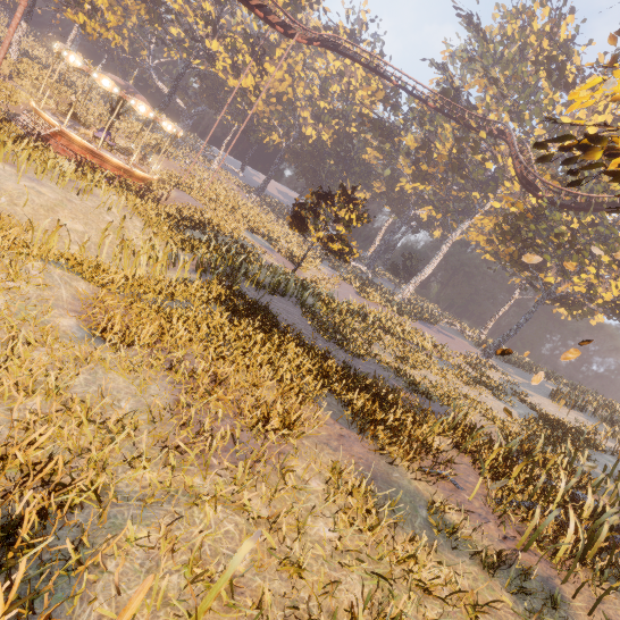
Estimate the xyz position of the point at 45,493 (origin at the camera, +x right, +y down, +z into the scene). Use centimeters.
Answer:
(-228, 160, 318)

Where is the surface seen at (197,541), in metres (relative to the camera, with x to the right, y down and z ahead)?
(-1.15, 2.36, 3.68)

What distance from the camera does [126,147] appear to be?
40863 mm

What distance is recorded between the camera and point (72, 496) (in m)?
3.26

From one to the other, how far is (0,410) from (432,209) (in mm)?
56997

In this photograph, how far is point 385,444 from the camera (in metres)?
7.58

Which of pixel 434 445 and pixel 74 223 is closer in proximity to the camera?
pixel 434 445

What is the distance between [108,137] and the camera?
993 inches

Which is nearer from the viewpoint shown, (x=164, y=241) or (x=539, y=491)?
(x=539, y=491)

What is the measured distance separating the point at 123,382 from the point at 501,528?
7023mm

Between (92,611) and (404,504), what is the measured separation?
452 centimetres

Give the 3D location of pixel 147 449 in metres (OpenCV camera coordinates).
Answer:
(-2.04, 1.76, 4.60)

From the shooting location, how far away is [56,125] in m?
21.5

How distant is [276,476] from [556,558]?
5077mm

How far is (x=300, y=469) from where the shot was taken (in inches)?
218

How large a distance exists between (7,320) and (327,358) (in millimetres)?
6944

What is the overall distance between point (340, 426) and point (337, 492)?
256 cm

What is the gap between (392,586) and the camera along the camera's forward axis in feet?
12.6

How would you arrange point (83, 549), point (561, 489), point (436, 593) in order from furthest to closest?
point (561, 489) > point (436, 593) > point (83, 549)

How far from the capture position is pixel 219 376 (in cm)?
674

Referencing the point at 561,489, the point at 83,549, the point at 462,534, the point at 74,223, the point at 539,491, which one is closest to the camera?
the point at 83,549

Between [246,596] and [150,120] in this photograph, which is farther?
[150,120]

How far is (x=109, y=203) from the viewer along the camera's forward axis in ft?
57.1
